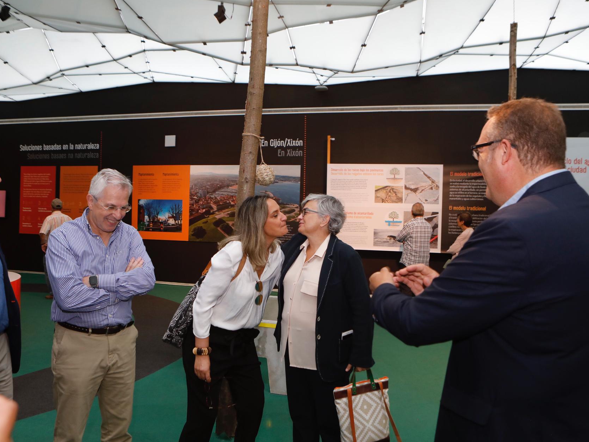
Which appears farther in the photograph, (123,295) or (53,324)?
(53,324)

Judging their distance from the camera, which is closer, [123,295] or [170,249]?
[123,295]

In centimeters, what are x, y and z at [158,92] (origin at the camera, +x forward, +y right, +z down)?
(898, -300, -282)

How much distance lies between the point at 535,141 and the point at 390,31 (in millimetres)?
5695

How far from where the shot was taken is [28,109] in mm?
9791

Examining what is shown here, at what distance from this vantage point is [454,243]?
22.7 ft

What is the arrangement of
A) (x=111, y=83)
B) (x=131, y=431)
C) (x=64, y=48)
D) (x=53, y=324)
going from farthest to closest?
(x=111, y=83) → (x=64, y=48) → (x=53, y=324) → (x=131, y=431)

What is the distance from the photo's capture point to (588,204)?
4.12 ft

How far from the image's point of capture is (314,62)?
725 centimetres

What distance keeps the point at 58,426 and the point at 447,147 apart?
729 centimetres

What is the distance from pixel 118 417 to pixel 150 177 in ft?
23.1

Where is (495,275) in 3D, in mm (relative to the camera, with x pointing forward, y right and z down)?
(1148, 544, 147)

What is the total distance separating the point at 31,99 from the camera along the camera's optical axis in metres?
9.78

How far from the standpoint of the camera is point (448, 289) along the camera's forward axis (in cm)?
120

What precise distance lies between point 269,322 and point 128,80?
715 cm

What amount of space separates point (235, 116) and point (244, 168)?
17.6ft

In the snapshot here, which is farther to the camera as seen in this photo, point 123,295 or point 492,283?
point 123,295

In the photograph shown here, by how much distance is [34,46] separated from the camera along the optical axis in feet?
24.1

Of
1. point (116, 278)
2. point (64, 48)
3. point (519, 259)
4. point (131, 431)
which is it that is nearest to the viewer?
point (519, 259)

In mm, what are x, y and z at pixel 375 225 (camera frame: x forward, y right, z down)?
(7727, 1487, 78)

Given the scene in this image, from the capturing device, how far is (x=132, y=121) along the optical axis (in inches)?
352

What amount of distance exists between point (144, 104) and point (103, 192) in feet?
24.8

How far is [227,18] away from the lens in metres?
6.01
